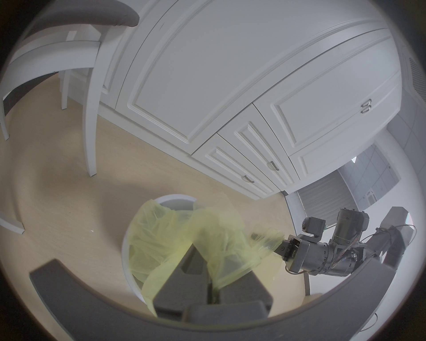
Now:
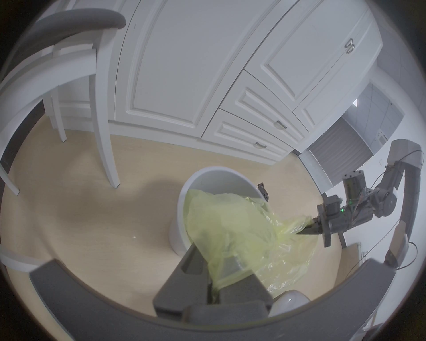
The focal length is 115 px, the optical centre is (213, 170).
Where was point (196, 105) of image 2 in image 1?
[195, 123]
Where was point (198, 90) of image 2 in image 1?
[201, 109]
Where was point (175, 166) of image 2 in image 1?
[156, 175]
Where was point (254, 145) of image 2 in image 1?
[242, 178]
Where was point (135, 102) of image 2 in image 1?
[138, 100]
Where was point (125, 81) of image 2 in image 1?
[136, 77]
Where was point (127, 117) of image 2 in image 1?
[127, 111]
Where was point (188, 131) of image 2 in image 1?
[181, 145]
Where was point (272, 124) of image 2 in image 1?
[265, 163]
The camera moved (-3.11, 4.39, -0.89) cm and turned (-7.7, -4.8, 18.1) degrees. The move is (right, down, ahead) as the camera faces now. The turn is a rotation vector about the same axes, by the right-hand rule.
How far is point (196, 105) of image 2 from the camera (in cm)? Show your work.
Same point in image 1: (195, 123)
Lens distortion: too large to triangulate
Depth by eye ≈ 42.1 cm
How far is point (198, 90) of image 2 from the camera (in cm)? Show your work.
Same point in image 1: (201, 109)
Lens distortion: too large to triangulate
Depth by eye ≈ 36.9 cm
